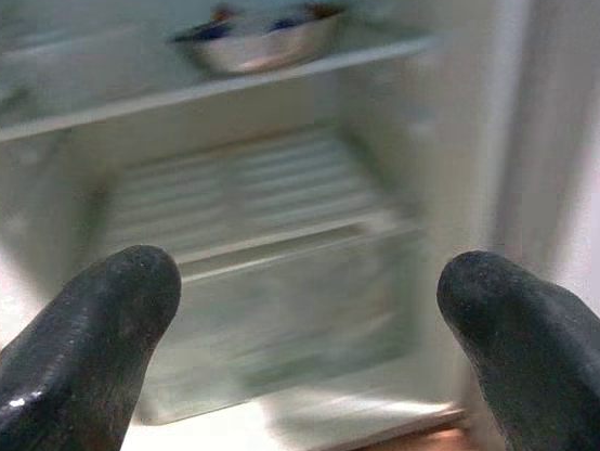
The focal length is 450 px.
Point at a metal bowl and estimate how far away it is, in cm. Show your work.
Position in the image: (247, 54)
Edge pixels: (191, 59), (335, 36)
Span in pixels = √((335 - 191)² + (59 - 36)²) = 146 px
Actual span ≈ 12.0 cm
Depth = focal length × actual span / span in pixels = 450 × 12.0 / 146 = 37.0 cm
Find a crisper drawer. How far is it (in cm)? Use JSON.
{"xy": [307, 309], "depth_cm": 53.5}
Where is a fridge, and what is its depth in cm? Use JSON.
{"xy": [312, 190], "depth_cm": 51.8}
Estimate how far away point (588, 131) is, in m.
0.275
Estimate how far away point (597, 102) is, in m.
0.265
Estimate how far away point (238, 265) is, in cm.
46.7
